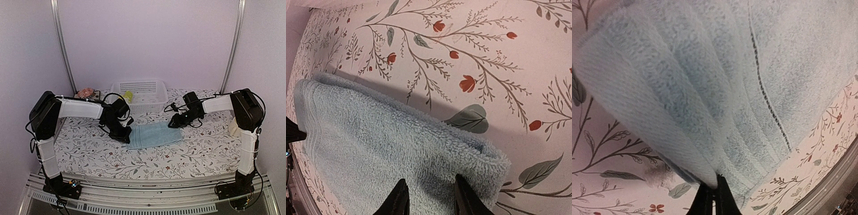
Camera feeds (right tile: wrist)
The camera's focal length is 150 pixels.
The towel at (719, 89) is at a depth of 8.8 cm.
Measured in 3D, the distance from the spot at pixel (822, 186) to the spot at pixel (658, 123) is 32.7 cm.
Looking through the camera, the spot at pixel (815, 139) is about 15.7 cm away.
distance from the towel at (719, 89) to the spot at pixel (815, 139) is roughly 14.9 cm
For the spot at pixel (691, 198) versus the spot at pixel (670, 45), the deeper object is the spot at pixel (691, 198).
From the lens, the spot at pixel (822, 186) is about 22.4 cm away.
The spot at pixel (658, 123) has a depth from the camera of 7.8 cm.
